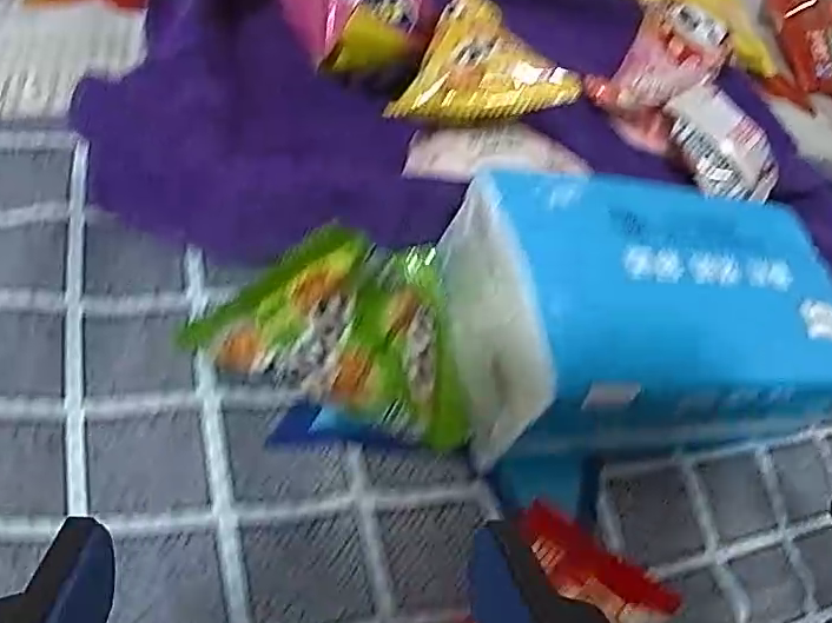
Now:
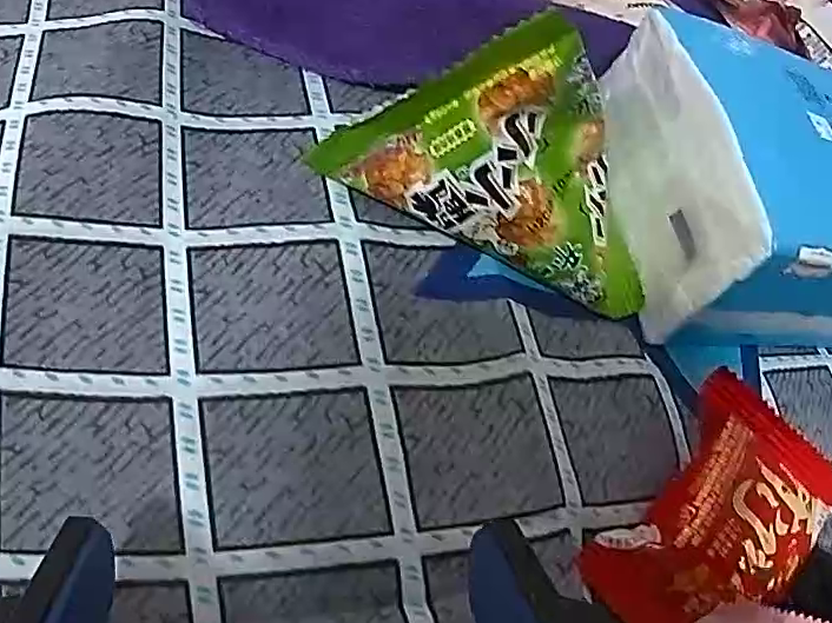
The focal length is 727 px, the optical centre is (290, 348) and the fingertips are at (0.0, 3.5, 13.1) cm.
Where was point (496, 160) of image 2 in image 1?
[316, 336]
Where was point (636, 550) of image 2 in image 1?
out of view
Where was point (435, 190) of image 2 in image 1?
[270, 365]
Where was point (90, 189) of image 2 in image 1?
[10, 369]
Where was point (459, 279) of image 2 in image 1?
[302, 431]
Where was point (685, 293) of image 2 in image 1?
[499, 430]
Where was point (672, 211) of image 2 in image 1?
[490, 358]
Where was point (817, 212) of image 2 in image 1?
[614, 352]
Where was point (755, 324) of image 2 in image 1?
[588, 441]
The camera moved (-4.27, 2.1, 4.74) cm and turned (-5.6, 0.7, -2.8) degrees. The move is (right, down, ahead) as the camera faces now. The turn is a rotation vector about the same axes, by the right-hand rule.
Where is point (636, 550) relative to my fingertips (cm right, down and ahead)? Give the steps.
In image 1: out of view, so can't triangulate
Estimated depth ≈ 14.3 cm
Right of the camera ≈ 7.6 cm
Down from the camera ≈ 4.5 cm
Offset = (right, down, depth) − fingertips = (7.6, 4.5, 14.3) − (0.0, 3.5, 13.1) = (7.6, 1.0, 1.2) cm
Is that point where the fingertips would close? no
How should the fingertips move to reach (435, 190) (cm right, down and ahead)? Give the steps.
In image 1: (270, 365)
Lens distortion: small
Without the rotation = (270, 365) rotated by (5.6, -0.7, 2.8) degrees = (262, 293)
Shift in x = 262 − 435 = -173 px
Pixels from centre = 262 − 290 = -28 px
Depth = (focal length × move right − pixels from centre × move ahead) / shift = (727 × (-4.27) − (-28) × 4.74) / (-173) = (-3104.29 − (-132.72)) / (-173) = -2971.57 / (-173) = 17.2 cm
Right of the camera ≈ 3.5 cm
Down from the camera ≈ -3.9 cm
Offset = (right, down, depth) − fingertips = (3.5, -3.9, 17.2) − (0.0, 3.5, 13.1) = (3.5, -7.4, 4.1) cm
Is that point where the fingertips would close? no
